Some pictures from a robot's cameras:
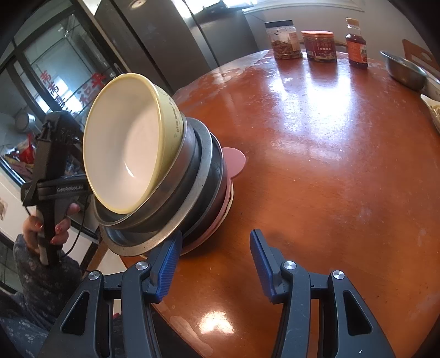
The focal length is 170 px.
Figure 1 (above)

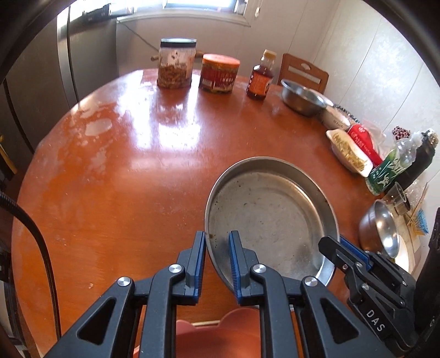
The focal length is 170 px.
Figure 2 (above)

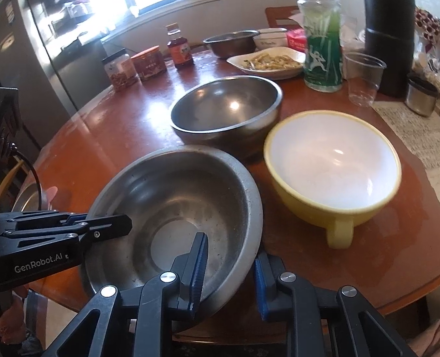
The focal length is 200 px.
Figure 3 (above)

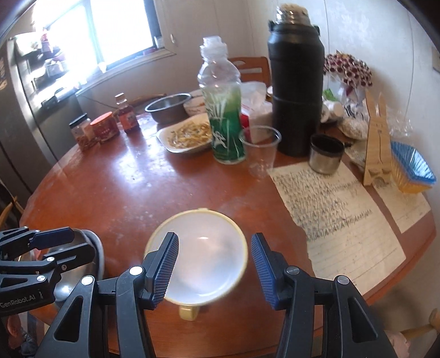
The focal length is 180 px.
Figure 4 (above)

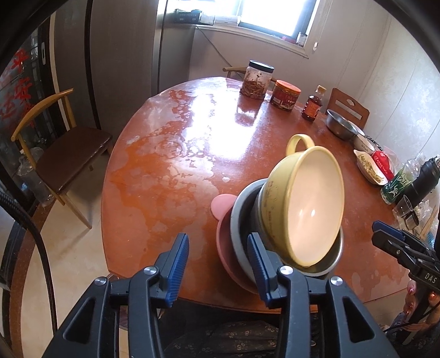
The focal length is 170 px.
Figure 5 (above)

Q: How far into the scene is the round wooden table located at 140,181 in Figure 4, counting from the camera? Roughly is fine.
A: Roughly 14 inches.
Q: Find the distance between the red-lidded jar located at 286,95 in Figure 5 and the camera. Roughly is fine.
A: Roughly 21 inches.
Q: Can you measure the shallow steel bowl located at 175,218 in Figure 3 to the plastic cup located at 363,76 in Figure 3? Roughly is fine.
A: Roughly 12 inches.
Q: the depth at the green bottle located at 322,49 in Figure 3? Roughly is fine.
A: Roughly 9 inches.
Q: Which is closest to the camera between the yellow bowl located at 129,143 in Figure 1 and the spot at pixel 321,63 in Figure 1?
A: The yellow bowl located at 129,143 in Figure 1.
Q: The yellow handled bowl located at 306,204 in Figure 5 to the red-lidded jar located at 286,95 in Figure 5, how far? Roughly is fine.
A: Roughly 20 inches.
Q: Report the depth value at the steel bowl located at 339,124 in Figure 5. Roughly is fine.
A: Roughly 21 inches.
